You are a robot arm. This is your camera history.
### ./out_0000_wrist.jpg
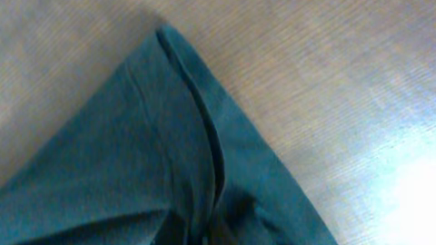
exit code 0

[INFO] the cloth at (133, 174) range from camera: 17.7 cm
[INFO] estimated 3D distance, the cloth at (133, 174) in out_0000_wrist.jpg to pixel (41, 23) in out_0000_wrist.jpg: 11.2 cm
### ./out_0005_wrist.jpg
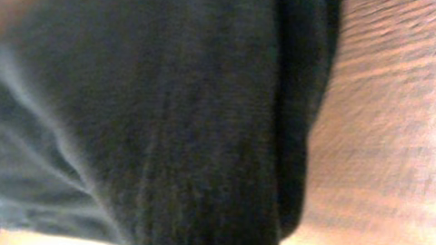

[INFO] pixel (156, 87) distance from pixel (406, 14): 10.0 cm
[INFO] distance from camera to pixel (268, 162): 12.6 cm
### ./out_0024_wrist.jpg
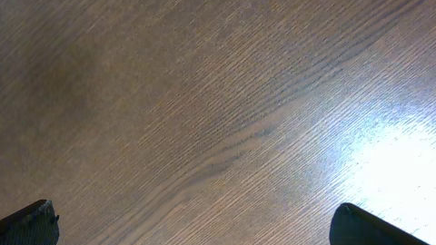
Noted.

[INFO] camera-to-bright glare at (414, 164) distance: 27.0 cm
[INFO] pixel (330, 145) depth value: 26.5 cm
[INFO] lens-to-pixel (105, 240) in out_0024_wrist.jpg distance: 26.8 cm
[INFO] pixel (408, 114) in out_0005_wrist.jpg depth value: 10.2 cm
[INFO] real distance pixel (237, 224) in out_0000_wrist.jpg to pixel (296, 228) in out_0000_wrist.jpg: 3.2 cm
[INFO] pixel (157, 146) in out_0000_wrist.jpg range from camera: 17.2 cm
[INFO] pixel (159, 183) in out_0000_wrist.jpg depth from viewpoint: 17.5 cm
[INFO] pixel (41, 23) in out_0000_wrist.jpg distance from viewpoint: 17.6 cm
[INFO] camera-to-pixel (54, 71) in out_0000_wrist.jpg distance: 18.0 cm
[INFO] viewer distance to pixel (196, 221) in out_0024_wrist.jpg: 26.9 cm
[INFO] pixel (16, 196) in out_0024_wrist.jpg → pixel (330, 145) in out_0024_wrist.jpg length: 28.8 cm
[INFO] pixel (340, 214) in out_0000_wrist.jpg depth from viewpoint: 16.9 cm
